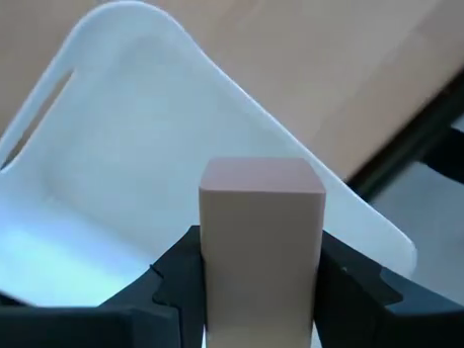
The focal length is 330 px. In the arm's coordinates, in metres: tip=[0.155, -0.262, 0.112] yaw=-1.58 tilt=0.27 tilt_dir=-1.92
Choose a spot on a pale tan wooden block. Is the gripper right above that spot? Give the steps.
Pale tan wooden block: pixel (259, 243)
Going straight down, the gripper lands at: (250, 243)
Error right in the picture ≈ -0.006 m (as if seen from straight overhead; perspective puts the point's pixel right of the landing spot)
Error up in the picture ≈ 0.018 m
Picture right, in the arm's axes = (cos(yaw), sin(yaw)) = (cos(-1.58), sin(-1.58)) = (-0.009, -1.000)
Picture up, in the arm's axes = (-sin(yaw), cos(yaw)) = (1.000, -0.009)
Move = error right × picture right + error up × picture up = -0.006 × (-0.009, -1.000) + 0.018 × (1.000, -0.009) = (0.018, 0.006) m
Goal = tip + move = (0.155, -0.262) + (0.018, 0.006) = (0.173, -0.256) m
Distance to move = √(0.018² + 0.006²) = 0.019 m
Lined up (within 0.02 m)? 0.019 < 0.02, so yes
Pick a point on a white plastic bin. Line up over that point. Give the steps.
White plastic bin: pixel (96, 152)
Going straight down, the gripper lands at: (250, 243)
Error right in the picture ≈ -0.058 m
Error up in the picture ≈ -0.005 m (as if seen from straight overhead; perspective puts the point's pixel above the landing spot)
Picture right, in the arm's axes = (cos(yaw), sin(yaw)) = (cos(-1.58), sin(-1.58)) = (-0.009, -1.000)
Picture up, in the arm's axes = (-sin(yaw), cos(yaw)) = (1.000, -0.009)
Move = error right × picture right + error up × picture up = -0.058 × (-0.009, -1.000) + (-0.005) × (1.000, -0.009) = (-0.004, 0.058) m
Goal = tip + move = (0.155, -0.262) + (-0.004, 0.058) = (0.151, -0.204) m
Distance to move = √((-0.004)² + 0.058²) = 0.058 m
Lined up before the move (within 0.02 m)? 0.058 ≥ 0.02, so no
